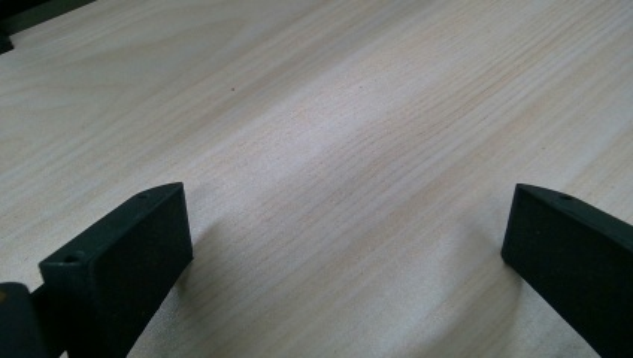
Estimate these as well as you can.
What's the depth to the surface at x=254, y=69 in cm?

18.9 centimeters

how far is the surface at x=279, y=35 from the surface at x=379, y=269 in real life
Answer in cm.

15.3 centimeters

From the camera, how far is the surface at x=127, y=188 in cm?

15.7 centimeters

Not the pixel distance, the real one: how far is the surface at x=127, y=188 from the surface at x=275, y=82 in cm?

9.5 centimeters

